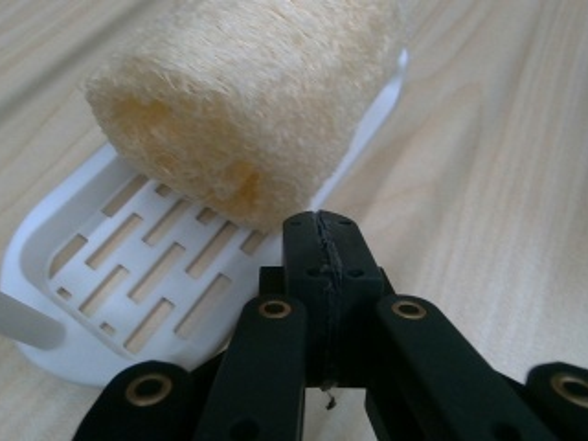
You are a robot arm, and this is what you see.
the point at (234, 158) / the pale loofah sponge @ (260, 92) distance: 18 millimeters
closer to viewer the white slotted tray @ (131, 276) vs the pale loofah sponge @ (260, 92): the pale loofah sponge
the point at (434, 228) z-depth: 138 millimeters
camera range to the point at (280, 94): 91 millimeters
depth of the point at (234, 158): 99 millimeters
